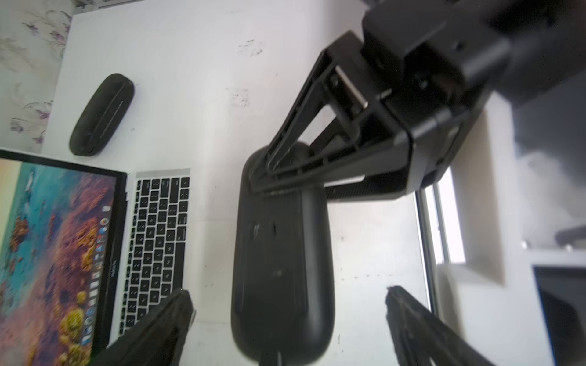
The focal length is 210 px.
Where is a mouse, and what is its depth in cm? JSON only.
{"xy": [281, 253], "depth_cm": 10.6}
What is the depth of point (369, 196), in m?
0.129
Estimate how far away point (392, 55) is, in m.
0.081
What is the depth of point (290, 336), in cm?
9.3
